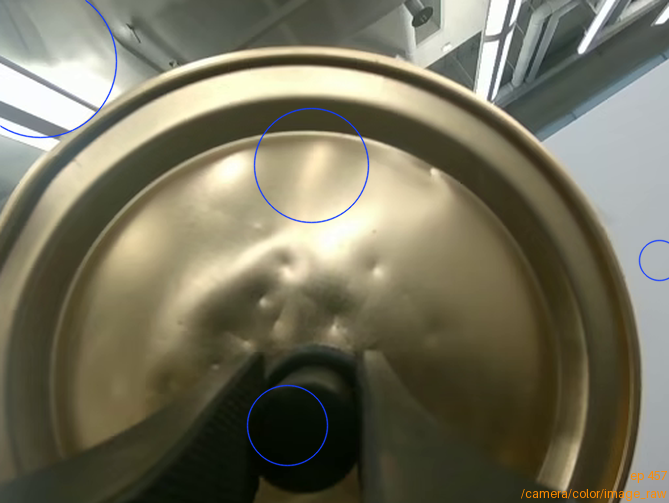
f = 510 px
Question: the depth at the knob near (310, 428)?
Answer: About 10.9 cm.

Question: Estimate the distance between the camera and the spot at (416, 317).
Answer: About 14.0 cm.

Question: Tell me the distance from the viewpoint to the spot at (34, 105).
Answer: About 46.8 cm.

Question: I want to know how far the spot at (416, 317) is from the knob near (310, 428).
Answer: About 4.6 cm.

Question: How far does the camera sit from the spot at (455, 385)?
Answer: About 14.0 cm.

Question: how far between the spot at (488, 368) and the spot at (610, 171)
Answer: About 52.5 cm.

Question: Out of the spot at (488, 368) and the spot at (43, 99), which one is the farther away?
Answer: The spot at (43, 99).

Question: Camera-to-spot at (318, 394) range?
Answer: About 10.9 cm.

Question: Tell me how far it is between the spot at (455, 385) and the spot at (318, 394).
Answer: About 4.9 cm.

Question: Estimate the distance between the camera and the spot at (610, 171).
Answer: About 56.9 cm.

